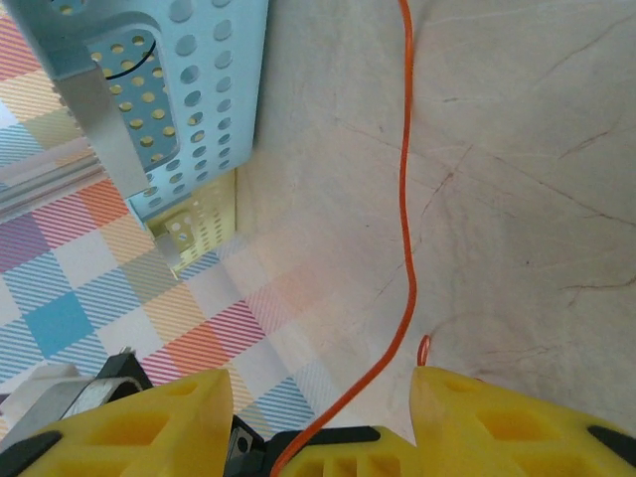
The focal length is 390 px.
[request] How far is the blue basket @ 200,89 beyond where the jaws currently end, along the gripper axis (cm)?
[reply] ~10.6 cm
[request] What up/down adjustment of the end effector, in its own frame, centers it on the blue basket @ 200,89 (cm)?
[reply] up: 5.7 cm
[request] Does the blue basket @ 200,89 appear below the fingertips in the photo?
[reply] no
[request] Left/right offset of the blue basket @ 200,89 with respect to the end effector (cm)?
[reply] left: 5.0 cm
